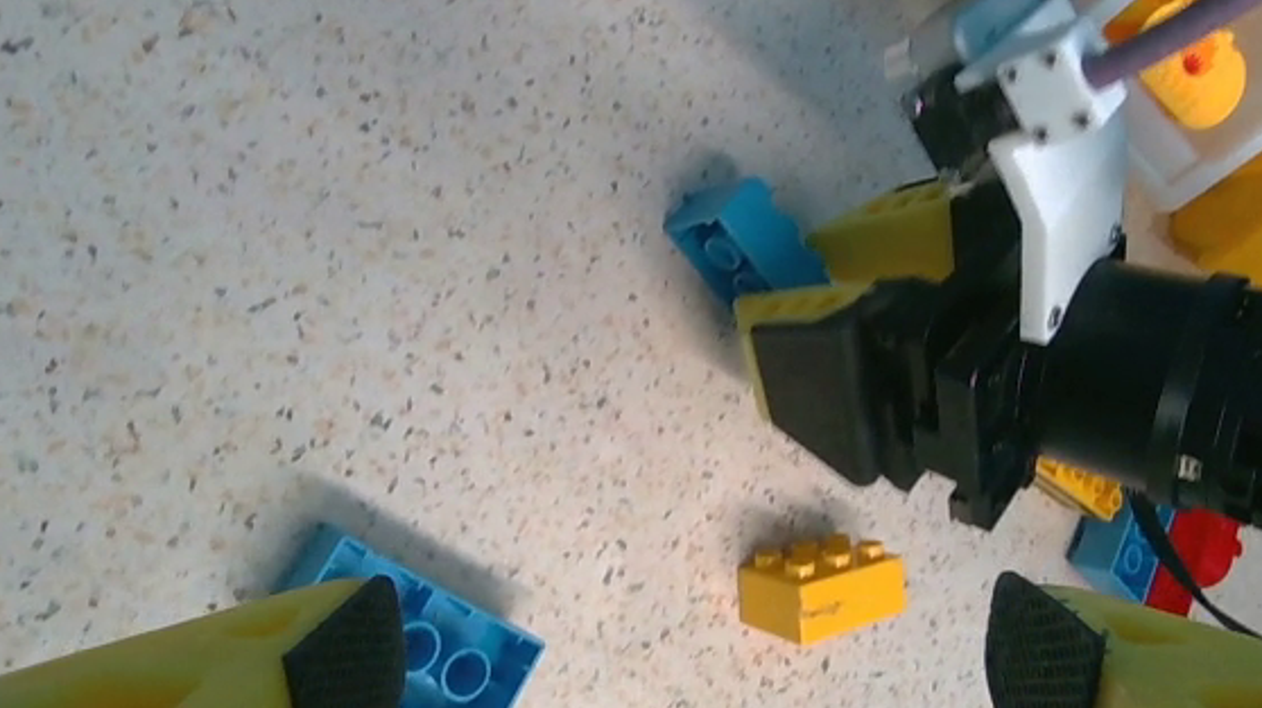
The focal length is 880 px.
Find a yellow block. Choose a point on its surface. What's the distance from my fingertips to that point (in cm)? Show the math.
Where the fingertips would meet: pixel (697, 627), depth: about 9.3 cm
Yellow block: pixel (808, 593), depth: about 27.7 cm
Forward = object depth - fingertip depth = 27.7 - 9.3 = 18.4 cm
Right of the fingertips: about 3.8 cm
Down from the fingertips: about 5.7 cm
Straight-line distance = sqrt(forward^2 + right^2 + down^2) = sqrt(18.4^2 + 3.8^2 + 5.7^2) = 19.6 cm
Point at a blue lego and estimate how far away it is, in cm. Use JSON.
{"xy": [742, 247], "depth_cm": 27.0}
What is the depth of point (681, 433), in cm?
29.1
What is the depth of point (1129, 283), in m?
0.217
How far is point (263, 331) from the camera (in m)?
0.223
